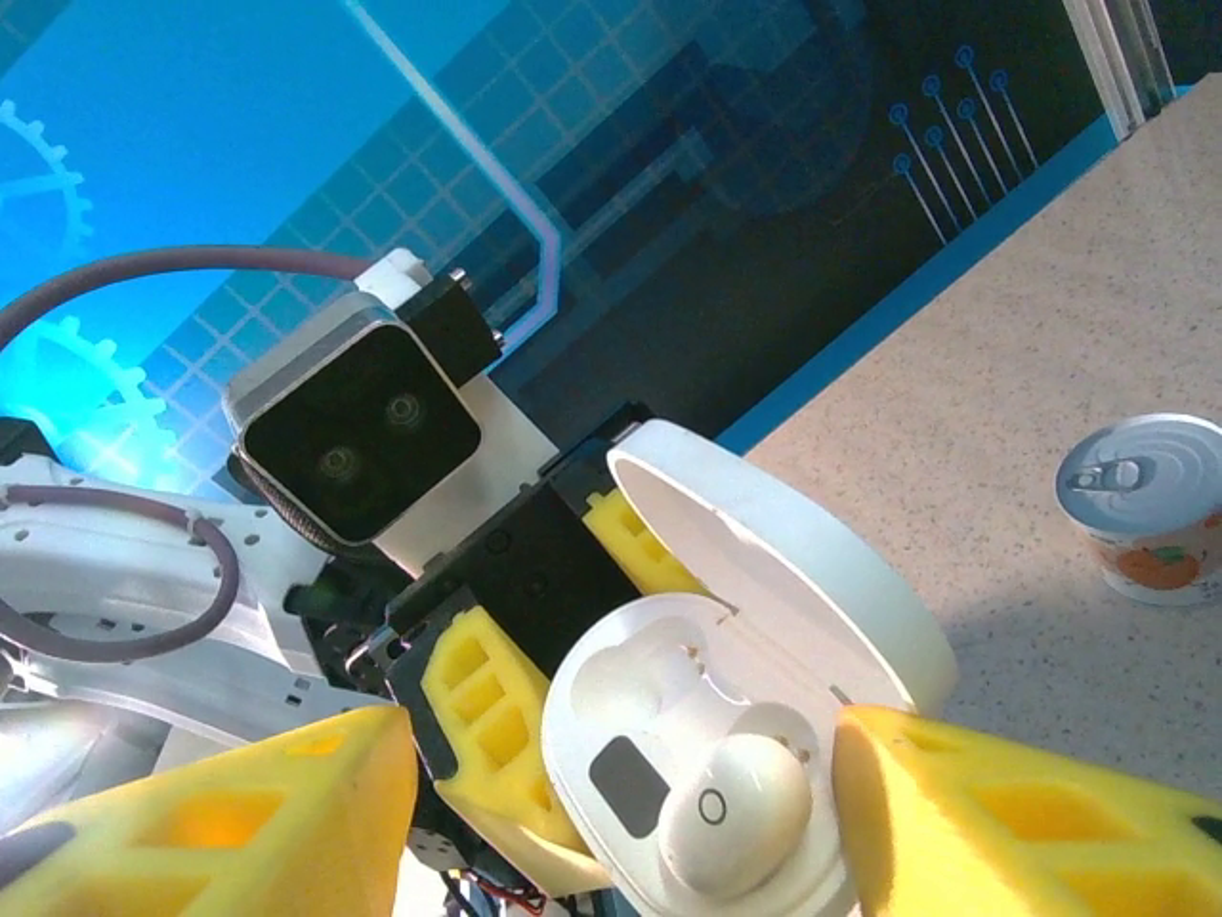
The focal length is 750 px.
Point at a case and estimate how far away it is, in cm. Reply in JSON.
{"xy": [642, 719], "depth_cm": 11.6}
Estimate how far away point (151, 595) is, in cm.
31.8
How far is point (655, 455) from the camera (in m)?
0.102
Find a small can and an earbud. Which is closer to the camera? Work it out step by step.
Small can: at (1142, 503), depth ≈ 34.4 cm
Earbud: at (734, 810), depth ≈ 9.3 cm
Comparison: 9.3 < 34.4
Answer: earbud
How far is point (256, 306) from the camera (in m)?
0.632
